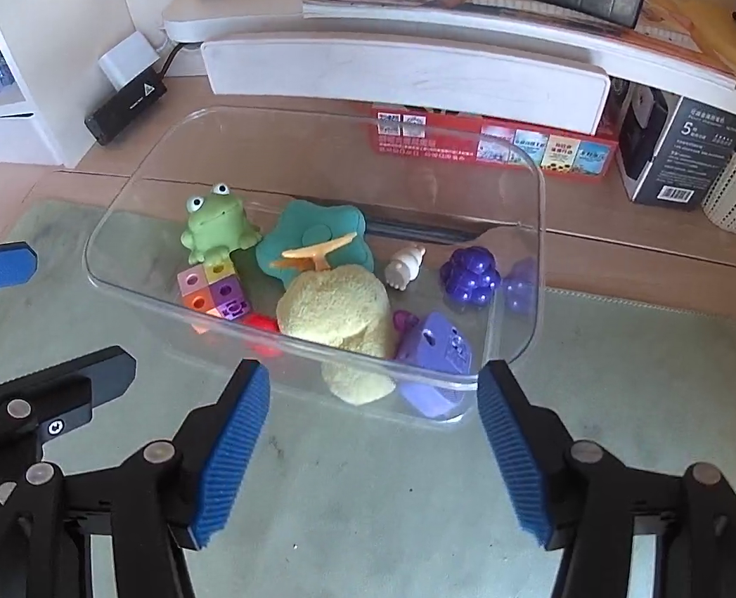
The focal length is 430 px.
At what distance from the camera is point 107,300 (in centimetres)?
29.7

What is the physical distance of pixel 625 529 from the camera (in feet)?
0.183

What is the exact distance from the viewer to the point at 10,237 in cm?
33.8

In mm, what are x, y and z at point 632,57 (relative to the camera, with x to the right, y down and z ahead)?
(143, -126, 172)

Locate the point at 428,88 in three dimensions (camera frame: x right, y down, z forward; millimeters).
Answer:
(33, -113, 212)

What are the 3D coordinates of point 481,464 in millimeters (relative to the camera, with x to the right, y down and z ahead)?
(64, 97, 230)

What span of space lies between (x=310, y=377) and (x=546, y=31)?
0.241 metres

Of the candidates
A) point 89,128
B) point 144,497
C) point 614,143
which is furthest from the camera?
point 89,128

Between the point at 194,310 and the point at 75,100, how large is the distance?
378 millimetres

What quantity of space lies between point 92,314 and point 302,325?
198 mm

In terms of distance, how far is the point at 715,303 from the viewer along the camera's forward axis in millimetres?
267

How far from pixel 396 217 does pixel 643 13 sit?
0.770ft

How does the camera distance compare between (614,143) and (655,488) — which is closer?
(655,488)

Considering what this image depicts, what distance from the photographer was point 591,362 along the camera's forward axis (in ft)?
0.837

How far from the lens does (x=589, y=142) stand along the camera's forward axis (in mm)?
302

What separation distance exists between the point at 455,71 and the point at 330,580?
0.281 metres

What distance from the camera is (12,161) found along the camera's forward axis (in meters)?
0.407

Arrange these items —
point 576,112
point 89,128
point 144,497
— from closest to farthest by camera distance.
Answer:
point 144,497, point 576,112, point 89,128

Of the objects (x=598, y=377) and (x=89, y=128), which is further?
(x=89, y=128)

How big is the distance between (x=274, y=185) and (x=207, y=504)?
0.311 m

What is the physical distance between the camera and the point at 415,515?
8.58 inches

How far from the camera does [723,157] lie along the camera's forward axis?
251 millimetres

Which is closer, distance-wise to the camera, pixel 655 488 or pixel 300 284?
pixel 655 488
